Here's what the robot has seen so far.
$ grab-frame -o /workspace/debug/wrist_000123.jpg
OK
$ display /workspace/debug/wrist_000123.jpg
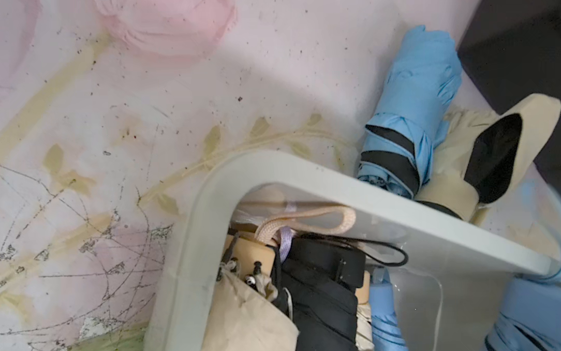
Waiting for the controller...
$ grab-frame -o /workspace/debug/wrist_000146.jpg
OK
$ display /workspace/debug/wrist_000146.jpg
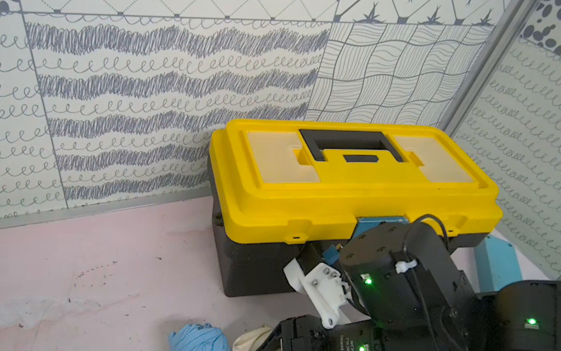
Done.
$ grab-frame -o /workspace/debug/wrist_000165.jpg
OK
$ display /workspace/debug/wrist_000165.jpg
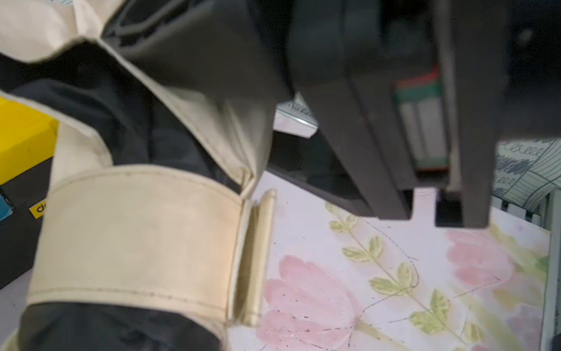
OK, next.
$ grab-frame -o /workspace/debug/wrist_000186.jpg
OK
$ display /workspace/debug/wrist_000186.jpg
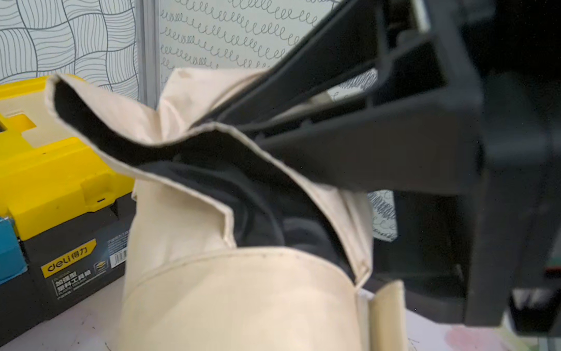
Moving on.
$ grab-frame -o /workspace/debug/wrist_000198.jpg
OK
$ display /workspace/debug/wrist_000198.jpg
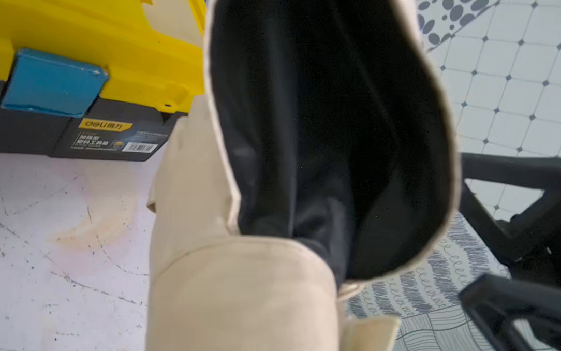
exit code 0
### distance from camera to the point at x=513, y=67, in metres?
0.531 meters or so.

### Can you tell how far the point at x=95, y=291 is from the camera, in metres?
The depth is 0.331 meters.

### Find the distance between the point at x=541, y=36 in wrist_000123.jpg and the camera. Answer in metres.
I'd say 0.372 meters.

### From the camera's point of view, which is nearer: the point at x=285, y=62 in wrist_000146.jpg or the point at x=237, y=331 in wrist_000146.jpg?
That would be the point at x=237, y=331 in wrist_000146.jpg.

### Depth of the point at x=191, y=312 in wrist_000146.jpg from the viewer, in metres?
About 0.432 meters.

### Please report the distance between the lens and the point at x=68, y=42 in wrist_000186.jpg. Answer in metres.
Estimated at 0.535 meters.

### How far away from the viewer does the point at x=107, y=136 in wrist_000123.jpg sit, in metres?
Approximately 0.239 meters.

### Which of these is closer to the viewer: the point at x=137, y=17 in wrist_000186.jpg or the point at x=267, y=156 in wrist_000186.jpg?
The point at x=267, y=156 in wrist_000186.jpg is closer.

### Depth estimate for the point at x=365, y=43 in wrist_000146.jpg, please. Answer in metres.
0.628 meters or so.

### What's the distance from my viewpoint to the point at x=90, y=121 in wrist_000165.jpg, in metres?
About 0.073 meters.

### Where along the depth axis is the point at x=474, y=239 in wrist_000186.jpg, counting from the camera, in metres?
The depth is 0.079 meters.

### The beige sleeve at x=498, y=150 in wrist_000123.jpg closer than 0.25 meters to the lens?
Nope.

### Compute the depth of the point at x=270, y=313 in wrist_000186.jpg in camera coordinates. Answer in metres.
The point at x=270, y=313 in wrist_000186.jpg sits about 0.062 meters away.

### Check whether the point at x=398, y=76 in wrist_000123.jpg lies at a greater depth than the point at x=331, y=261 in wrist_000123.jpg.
Yep.

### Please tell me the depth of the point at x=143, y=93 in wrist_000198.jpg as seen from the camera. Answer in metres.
That's 0.309 meters.

